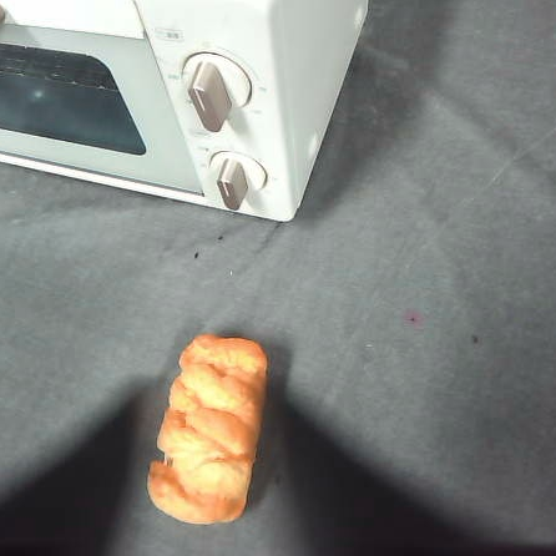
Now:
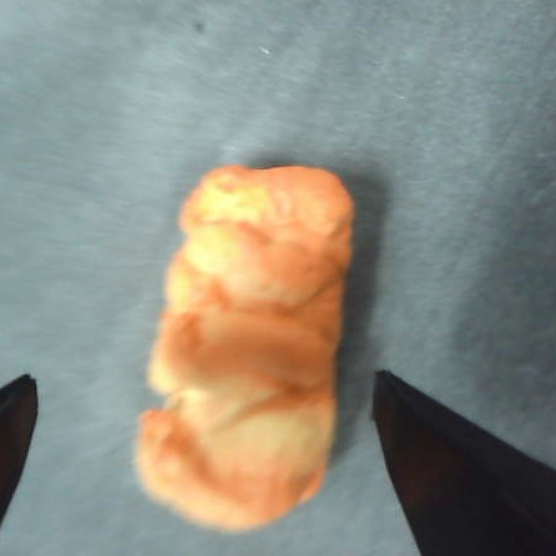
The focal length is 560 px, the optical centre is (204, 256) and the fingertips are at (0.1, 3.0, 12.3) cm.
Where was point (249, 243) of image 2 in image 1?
[213, 375]
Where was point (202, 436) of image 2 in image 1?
[182, 475]
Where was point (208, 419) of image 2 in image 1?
[186, 466]
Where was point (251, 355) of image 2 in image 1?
[209, 433]
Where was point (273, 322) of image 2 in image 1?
[222, 416]
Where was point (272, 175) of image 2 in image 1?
[227, 341]
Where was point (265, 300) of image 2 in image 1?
[219, 404]
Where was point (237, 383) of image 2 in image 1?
[201, 447]
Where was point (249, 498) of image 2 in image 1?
[204, 505]
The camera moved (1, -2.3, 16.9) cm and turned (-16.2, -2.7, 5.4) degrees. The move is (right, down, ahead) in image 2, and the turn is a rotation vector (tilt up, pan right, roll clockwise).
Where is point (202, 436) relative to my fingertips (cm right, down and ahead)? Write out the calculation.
Match in image 1: (182, 475)
Lens distortion: small
Corrected for the turn = (182, 475) rotated by (16.2, 2.7, -5.4) degrees = (221, 307)
Shift in y = 307 - 436 = -129 px
Pixels from centre = 307 - 256 = 51 px
Depth = (focal length * move down - pixels from centre * move ahead) / shift = (560 * (-2.3) - 51 * 16.9) / (-129) = (-1288 - 861.9) / (-129) = -2149.9 / (-129) = 16.7 cm
Right of the camera = (x - centre x) * depth / focal length = (202 - 204) * 16.7 / 560 = -0.1 cm
Down from the camera = (y - centre y) * depth / focal length = (436 - 256) * 16.7 / 560 = 5.4 cm
Offset = (right, down, depth) - fingertips = (-0.1, 5.4, 16.7) - (0.1, 3.0, 12.3) = (-0.2, 2.4, 4.4) cm
Would closing now pinch that exact spot? no
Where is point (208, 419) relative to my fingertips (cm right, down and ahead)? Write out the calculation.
Match in image 1: (186, 466)
Lens distortion: small
Corrected for the turn = (186, 466) rotated by (16.2, 2.7, -5.4) degrees = (224, 298)
Shift in y = 298 - 419 = -121 px
Pixels from centre = 298 - 256 = 42 px
Depth = (focal length * move down - pixels from centre * move ahead) / shift = (560 * (-2.3) - 42 * 16.9) / (-121) = (-1288 - 709.8) / (-121) = -1997.8 / (-121) = 16.5 cm
Right of the camera = (x - centre x) * depth / focal length = (208 - 204) * 16.5 / 560 = 0.1 cm
Down from the camera = (y - centre y) * depth / focal length = (419 - 256) * 16.5 / 560 = 4.8 cm
Offset = (right, down, depth) - fingertips = (0.1, 4.8, 16.5) - (0.1, 3.0, 12.3) = (0.0, 1.8, 4.2) cm
Would closing now pinch that exact spot? no
